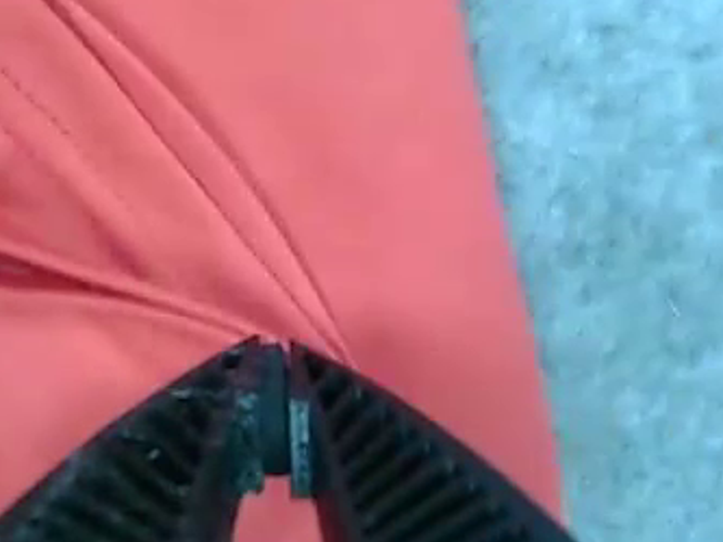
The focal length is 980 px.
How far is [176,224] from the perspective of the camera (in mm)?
153

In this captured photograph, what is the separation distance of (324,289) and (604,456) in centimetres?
7.6

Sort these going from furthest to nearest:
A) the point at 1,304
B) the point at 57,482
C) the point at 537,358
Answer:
the point at 537,358 → the point at 1,304 → the point at 57,482

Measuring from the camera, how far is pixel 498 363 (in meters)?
0.18

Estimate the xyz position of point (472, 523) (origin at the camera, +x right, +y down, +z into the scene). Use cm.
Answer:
(1.1, 2.5, 10.0)

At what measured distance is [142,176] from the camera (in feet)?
0.50

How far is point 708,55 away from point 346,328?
7.8cm

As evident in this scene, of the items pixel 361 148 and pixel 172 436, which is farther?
pixel 361 148

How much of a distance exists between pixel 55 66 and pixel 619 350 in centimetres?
11.7

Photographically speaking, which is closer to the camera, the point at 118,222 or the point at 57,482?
the point at 57,482

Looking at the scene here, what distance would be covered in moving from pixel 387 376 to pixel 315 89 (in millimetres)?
54

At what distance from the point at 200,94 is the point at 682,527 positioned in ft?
0.46

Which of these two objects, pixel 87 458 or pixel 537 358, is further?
pixel 537 358

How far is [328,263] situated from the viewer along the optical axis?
165 millimetres

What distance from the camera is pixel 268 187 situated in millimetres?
158

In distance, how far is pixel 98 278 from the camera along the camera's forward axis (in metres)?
0.15

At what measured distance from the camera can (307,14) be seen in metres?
0.15

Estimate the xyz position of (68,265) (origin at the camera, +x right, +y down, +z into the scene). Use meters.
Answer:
(-0.043, -0.001, 0.145)

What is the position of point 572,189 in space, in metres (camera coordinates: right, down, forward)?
(0.038, -0.015, 0.176)

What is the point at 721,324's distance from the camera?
0.20m

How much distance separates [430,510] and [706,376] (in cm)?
11.7

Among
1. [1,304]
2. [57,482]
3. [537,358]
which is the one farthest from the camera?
[537,358]

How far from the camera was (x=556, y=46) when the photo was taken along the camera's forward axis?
164mm
